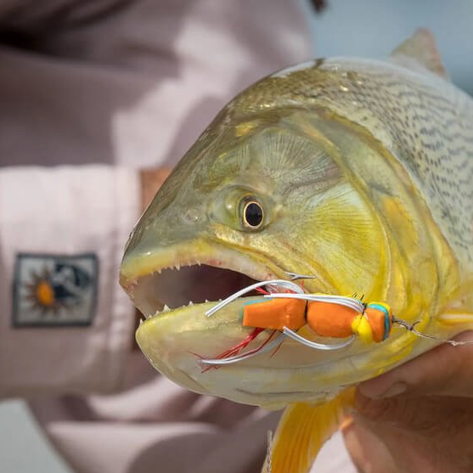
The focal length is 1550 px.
Q: I'm checking: pixel (288, 447) further than 26 centimeters from the camera? Reply YES or NO.
A: YES
Q: Give the depth of the fishing fly lure relative to the camera. Give it in cm. Roughly is fine.
A: 50 centimeters
Q: How far back from the lens is pixel (229, 349) (cm)? Roughly is fine.
A: 50 centimeters
Q: In this picture, how far from the camera is pixel (278, 446) (cm)? Roughly is fine.
A: 57 centimeters
